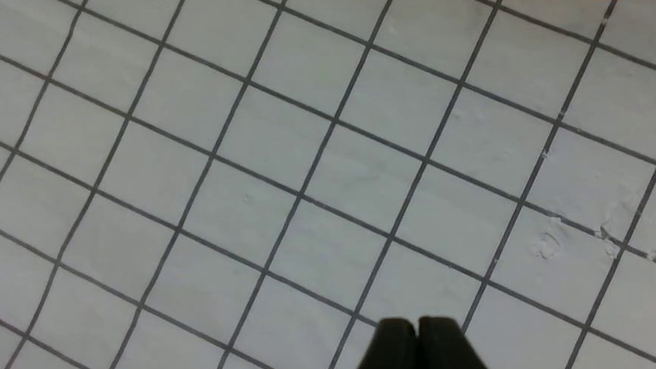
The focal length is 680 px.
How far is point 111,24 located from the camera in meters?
0.368

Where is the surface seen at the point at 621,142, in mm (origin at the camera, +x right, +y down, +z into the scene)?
(135, -19, 302)

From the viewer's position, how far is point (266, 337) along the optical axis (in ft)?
1.089

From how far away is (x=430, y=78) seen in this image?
326mm

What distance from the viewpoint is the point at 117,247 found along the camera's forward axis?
354 millimetres

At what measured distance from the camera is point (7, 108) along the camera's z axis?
0.377 m

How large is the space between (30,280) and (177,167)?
0.096m

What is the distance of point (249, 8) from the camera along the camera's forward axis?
35.1 cm

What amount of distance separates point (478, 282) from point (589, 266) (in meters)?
0.051

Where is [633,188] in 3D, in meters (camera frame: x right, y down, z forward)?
(0.139, 0.002, 0.299)

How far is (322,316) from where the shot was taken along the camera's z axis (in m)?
0.326

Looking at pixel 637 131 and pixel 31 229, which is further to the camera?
pixel 31 229

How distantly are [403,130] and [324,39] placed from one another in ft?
0.201

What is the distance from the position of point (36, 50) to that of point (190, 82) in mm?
88

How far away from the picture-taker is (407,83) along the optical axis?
1.076ft

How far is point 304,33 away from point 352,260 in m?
0.116

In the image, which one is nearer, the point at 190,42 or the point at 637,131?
the point at 637,131

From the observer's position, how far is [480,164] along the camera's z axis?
1.037 feet

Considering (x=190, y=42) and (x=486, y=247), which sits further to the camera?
(x=190, y=42)

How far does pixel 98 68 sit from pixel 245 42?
0.079 metres

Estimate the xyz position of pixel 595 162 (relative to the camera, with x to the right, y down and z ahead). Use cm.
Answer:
(12.3, -1.0, 30.4)
